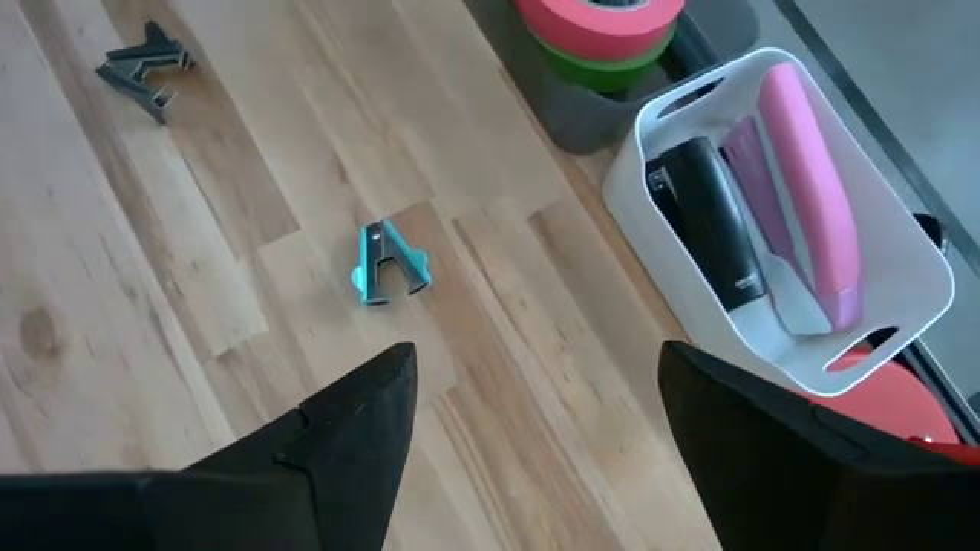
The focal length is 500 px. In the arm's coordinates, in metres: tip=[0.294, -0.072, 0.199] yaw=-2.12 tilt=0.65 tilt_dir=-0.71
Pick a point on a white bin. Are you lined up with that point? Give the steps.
White bin: at (907, 276)
Spot straight below the gripper: (473, 399)
Gap right in the picture ≈ 0.272 m
Gap up in the picture ≈ 0.076 m
Picture right, in the arm's axes = (cos(yaw), sin(yaw)) = (cos(-2.12), sin(-2.12)) = (-0.522, -0.853)
Picture up, in the arm's axes = (-sin(yaw), cos(yaw)) = (0.853, -0.522)
Move = gap right · picture right + gap up · picture up = 0.272 · (-0.522, -0.853) + 0.076 · (0.853, -0.522) = (-0.077, -0.272) m
Goal = tip + move = (0.294, -0.072) + (-0.077, -0.272) = (0.217, -0.344) m
Distance to move = √((-0.077)² + (-0.272)²) = 0.283 m
Lined up (within 0.02 m)? 0.283 ≥ 0.02, so no
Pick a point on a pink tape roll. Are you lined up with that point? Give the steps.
Pink tape roll: at (604, 32)
Spot straight below the gripper: (473, 399)
Gap right in the picture ≈ 0.070 m
Gap up in the picture ≈ 0.215 m
Picture right, in the arm's axes = (cos(yaw), sin(yaw)) = (cos(-2.12), sin(-2.12)) = (-0.522, -0.853)
Picture up, in the arm's axes = (-sin(yaw), cos(yaw)) = (0.853, -0.522)
Move = gap right · picture right + gap up · picture up = 0.070 · (-0.522, -0.853) + 0.215 · (0.853, -0.522) = (0.147, -0.172) m
Goal = tip + move = (0.294, -0.072) + (0.147, -0.172) = (0.441, -0.244) m
Distance to move = √(0.147² + (-0.172)²) = 0.226 m
Lined up (within 0.02 m)? 0.226 ≥ 0.02, so no
